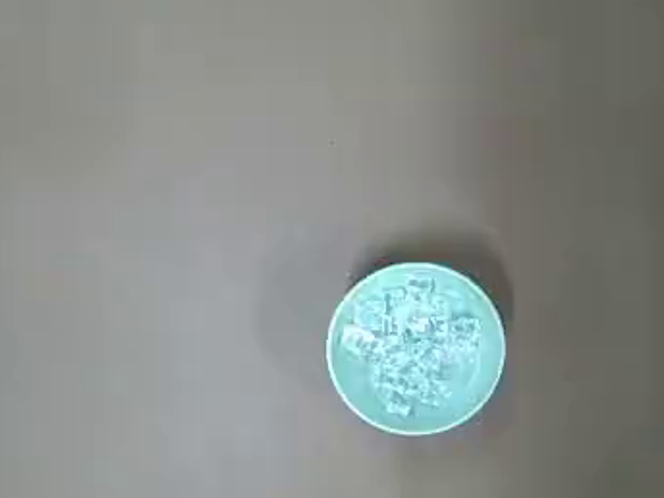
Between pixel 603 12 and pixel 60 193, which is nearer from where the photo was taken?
pixel 603 12

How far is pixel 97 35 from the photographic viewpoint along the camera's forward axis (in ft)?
1.976

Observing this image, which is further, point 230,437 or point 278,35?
point 230,437

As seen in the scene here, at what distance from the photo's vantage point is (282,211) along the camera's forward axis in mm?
610

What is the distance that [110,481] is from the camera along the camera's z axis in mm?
645

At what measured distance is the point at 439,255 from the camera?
1.991 ft

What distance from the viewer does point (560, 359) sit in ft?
2.004

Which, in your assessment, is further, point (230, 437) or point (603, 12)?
point (230, 437)

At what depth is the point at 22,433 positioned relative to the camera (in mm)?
644

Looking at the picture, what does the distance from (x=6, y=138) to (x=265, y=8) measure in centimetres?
23.3

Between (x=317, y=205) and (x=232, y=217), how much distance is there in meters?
0.070

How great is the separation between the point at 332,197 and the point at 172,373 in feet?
0.655

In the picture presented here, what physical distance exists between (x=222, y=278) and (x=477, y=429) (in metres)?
0.247

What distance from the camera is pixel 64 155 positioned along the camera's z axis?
615mm

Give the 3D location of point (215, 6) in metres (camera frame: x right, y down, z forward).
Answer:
(-0.090, -0.188, 0.595)

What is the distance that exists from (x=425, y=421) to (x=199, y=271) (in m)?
0.220

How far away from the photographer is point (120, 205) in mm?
617

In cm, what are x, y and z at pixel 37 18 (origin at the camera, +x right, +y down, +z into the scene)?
(-23.1, -18.1, 60.3)

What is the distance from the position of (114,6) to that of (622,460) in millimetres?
556

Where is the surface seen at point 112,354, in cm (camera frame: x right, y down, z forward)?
(-18.3, 8.9, 63.2)

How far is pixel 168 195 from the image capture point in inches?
24.16
